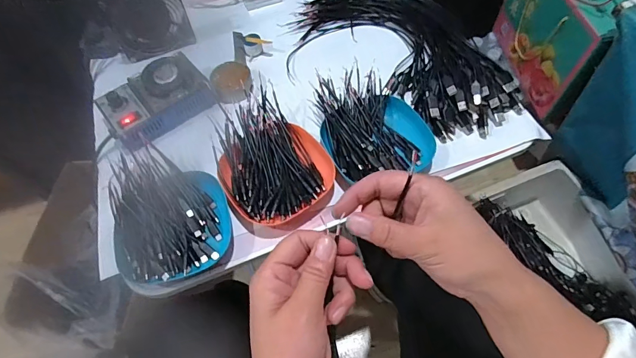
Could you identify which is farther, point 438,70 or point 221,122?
point 438,70

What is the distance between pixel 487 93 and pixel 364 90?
174mm

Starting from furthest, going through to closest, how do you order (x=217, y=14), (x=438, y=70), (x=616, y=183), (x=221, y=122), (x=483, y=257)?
(x=616, y=183)
(x=217, y=14)
(x=438, y=70)
(x=221, y=122)
(x=483, y=257)

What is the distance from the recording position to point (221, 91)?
1.869 ft

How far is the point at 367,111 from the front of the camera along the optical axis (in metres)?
0.547

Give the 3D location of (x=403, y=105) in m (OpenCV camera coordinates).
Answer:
(0.122, -0.105, 0.556)

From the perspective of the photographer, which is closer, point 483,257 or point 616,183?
point 483,257

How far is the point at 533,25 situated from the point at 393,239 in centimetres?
84.8

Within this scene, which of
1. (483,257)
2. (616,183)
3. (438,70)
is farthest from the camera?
(616,183)

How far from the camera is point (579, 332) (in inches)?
10.95

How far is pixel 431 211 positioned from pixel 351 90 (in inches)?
12.45

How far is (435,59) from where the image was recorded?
0.592m

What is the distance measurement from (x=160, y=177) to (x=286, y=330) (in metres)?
0.323

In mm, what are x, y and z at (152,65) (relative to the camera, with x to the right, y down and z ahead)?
(-246, -167, 568)

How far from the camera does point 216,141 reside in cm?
51.6

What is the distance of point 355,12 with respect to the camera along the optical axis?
68.8 cm

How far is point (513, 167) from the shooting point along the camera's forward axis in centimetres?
110.6

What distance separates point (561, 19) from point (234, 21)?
658 millimetres

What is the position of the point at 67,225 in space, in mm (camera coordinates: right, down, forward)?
(-515, 96, 784)

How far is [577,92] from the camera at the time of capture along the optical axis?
804 mm

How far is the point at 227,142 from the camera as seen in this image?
0.517 m

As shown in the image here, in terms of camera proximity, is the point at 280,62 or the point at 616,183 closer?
the point at 280,62

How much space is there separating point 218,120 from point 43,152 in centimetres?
68.3
